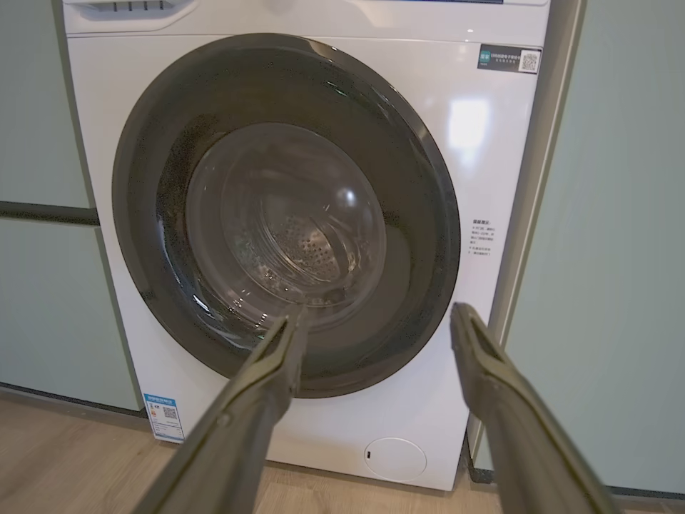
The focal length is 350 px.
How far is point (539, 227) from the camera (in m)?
0.47
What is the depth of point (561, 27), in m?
0.40
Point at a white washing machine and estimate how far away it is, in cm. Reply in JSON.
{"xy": [305, 126], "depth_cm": 44.7}
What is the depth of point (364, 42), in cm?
41.9
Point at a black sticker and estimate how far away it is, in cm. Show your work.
Position in the image: (499, 58)
Opposite edges: (478, 57), (540, 61)
Apparent span = sqrt((540 - 478)^2 + (61 - 57)^2) = 62 px
Real span ≈ 7.0 cm
Depth = focal length * real span / apparent span = 350 * 7.0 / 62 = 39.5 cm
